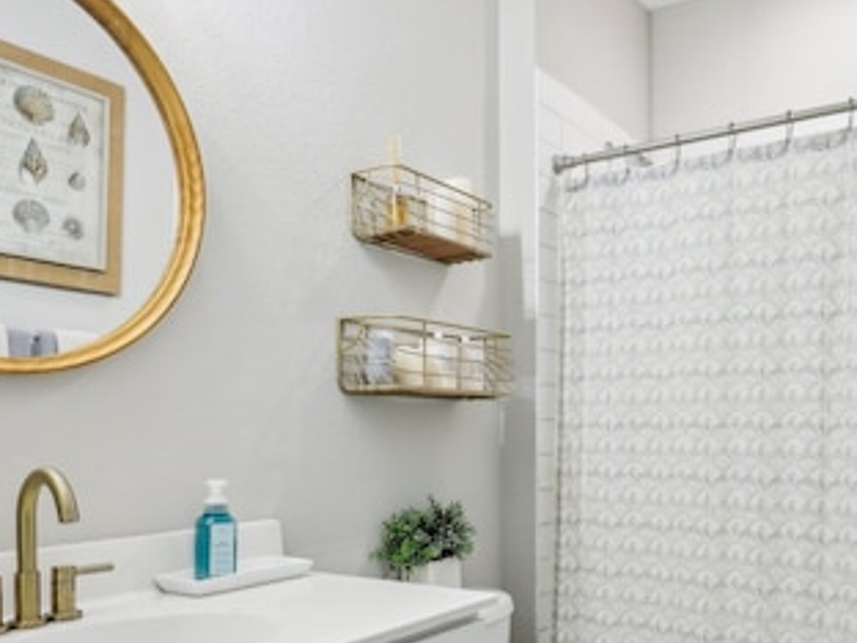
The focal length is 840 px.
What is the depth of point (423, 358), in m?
1.86
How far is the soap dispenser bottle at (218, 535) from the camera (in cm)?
143.0
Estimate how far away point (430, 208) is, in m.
1.91
